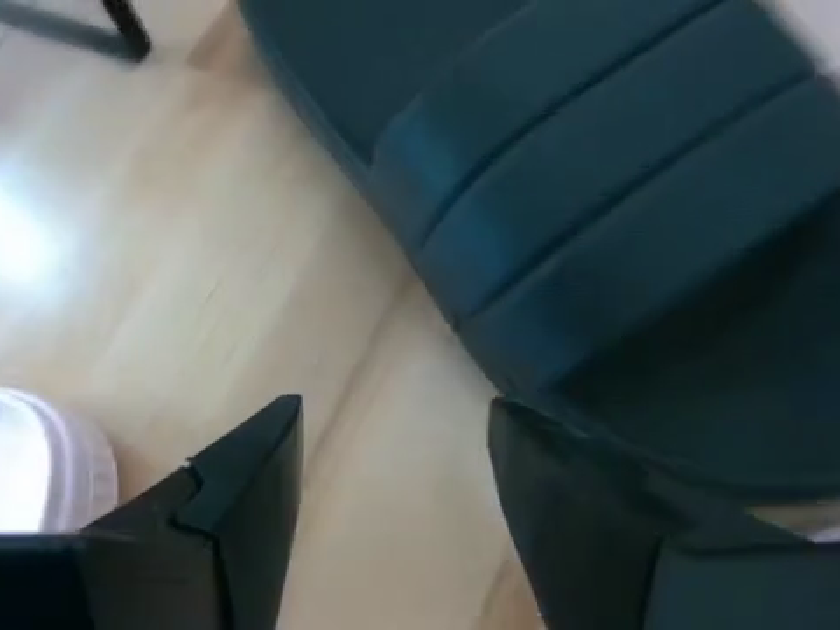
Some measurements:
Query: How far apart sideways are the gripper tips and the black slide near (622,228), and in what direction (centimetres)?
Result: Right: 4.7 centimetres
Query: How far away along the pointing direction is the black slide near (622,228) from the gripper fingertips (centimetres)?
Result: Approximately 2.1 centimetres
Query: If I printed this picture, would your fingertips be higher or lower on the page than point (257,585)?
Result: Higher
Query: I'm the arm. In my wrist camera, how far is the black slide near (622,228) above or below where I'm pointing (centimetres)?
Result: Up: 3.3 centimetres
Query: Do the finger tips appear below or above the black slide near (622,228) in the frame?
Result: Below
